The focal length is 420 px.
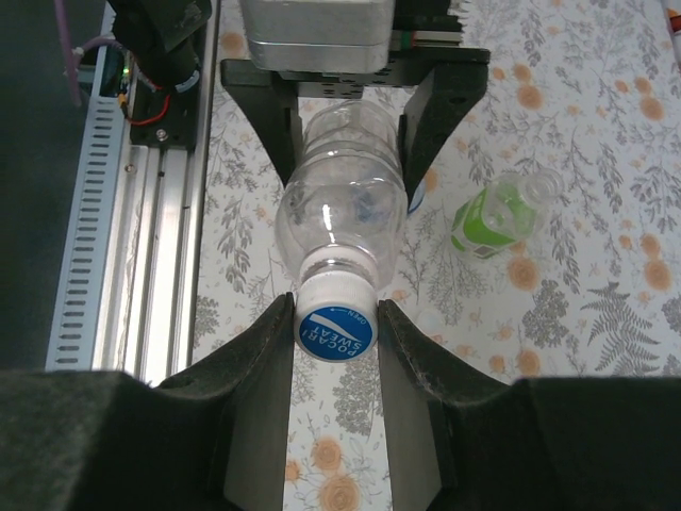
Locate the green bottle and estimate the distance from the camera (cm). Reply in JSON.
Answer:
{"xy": [492, 218], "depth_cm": 40.2}

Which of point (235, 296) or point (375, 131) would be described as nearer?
point (375, 131)

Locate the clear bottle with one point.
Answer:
(341,218)

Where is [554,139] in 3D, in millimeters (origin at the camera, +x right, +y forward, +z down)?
(294, 576, -158)

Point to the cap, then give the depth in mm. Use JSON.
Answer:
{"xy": [335, 328], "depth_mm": 139}

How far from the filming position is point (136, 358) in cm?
41.0

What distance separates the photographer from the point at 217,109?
0.501 metres

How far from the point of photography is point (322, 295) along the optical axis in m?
0.139

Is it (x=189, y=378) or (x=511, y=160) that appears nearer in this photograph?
(x=189, y=378)

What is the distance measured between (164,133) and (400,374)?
1.503 ft

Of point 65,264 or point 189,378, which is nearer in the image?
point 189,378

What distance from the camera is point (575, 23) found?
0.648m

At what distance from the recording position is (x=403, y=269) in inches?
19.08

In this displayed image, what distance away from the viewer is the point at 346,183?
0.181 metres

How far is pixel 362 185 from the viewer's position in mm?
181

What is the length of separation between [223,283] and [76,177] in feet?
0.653

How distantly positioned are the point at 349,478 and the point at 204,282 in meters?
0.247

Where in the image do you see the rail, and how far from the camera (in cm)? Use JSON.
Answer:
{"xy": [138, 212], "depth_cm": 45.0}

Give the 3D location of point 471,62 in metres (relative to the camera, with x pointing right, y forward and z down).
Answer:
(0.051, 0.164, -0.075)

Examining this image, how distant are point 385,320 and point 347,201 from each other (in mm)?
67

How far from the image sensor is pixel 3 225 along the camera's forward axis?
0.423 m
